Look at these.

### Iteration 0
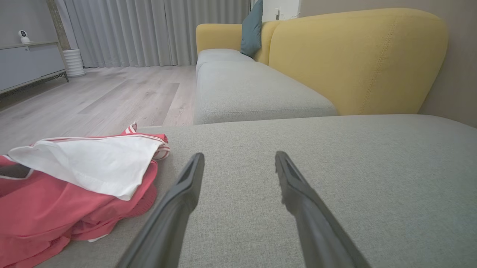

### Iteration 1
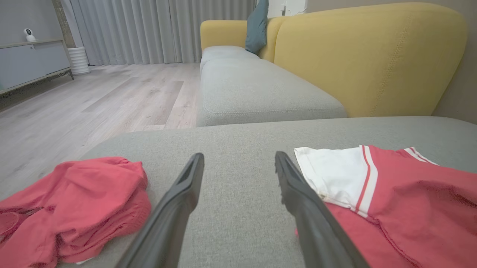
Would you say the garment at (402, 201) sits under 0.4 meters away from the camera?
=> Yes.
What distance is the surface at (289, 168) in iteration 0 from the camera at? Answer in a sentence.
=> I'd say 0.089 meters.
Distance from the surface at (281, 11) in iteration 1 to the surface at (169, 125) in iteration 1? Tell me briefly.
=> ~1.895 meters
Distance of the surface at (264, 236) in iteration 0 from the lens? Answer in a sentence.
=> It's about 0.207 meters away.
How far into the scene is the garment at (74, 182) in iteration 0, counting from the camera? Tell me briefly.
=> 0.179 meters or so.
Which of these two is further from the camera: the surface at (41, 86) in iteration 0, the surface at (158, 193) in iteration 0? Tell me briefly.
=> Probably the surface at (41, 86) in iteration 0.
